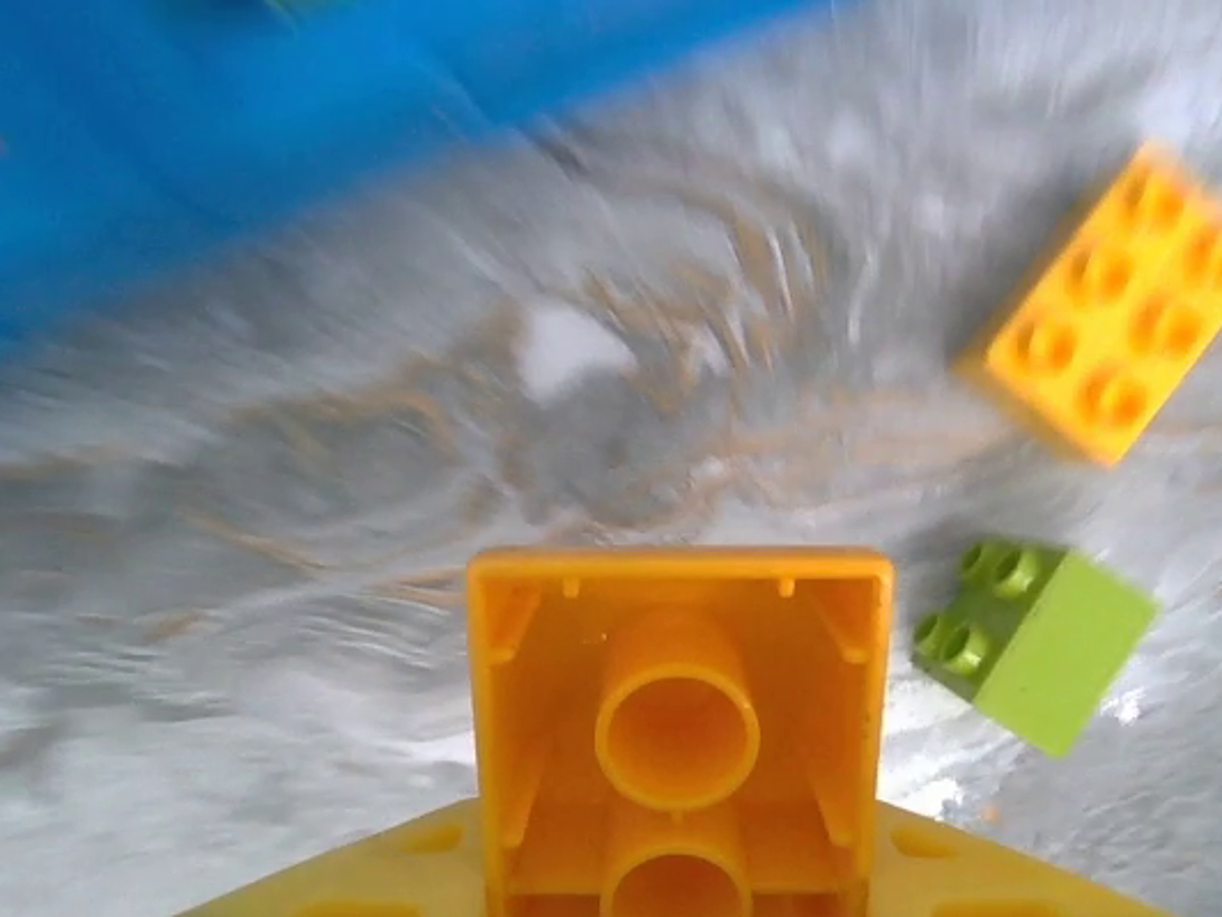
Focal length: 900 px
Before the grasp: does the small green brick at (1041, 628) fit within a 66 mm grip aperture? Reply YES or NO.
YES.
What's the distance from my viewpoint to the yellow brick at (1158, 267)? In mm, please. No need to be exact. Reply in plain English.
The yellow brick at (1158, 267) lies at roughly 160 mm from the camera.
